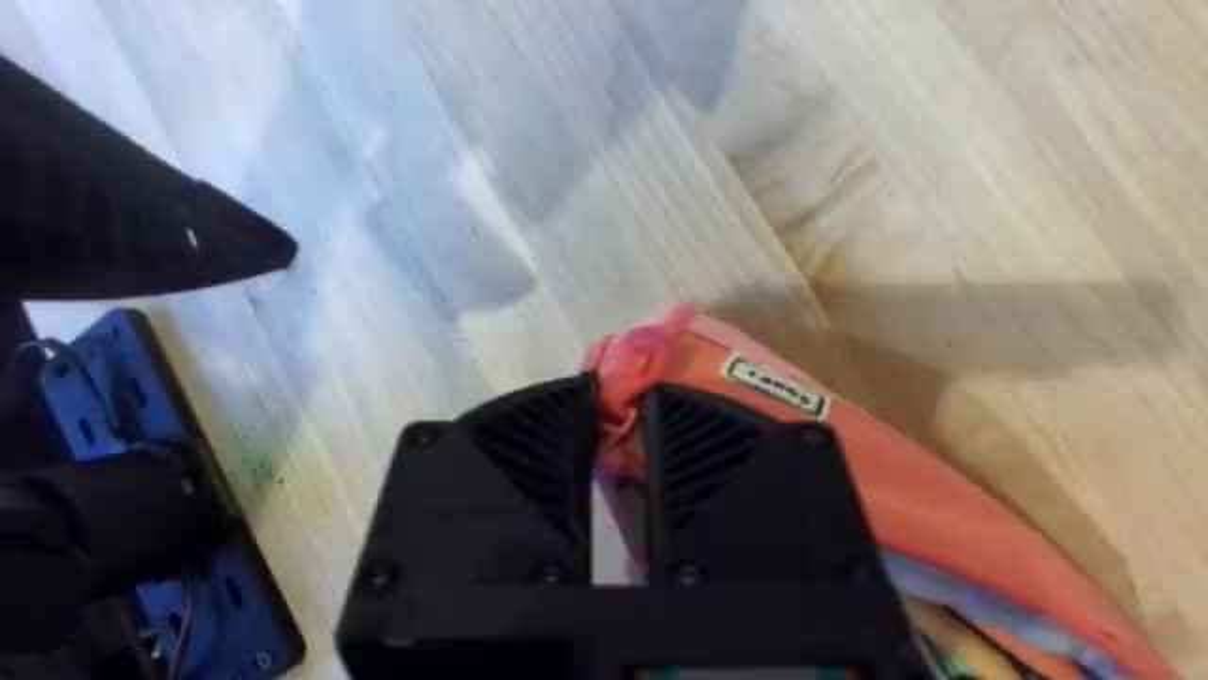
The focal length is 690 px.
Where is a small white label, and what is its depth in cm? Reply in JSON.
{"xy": [757, 376], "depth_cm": 21.3}
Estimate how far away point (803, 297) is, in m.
0.268
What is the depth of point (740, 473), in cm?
14.8
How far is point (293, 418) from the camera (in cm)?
33.3
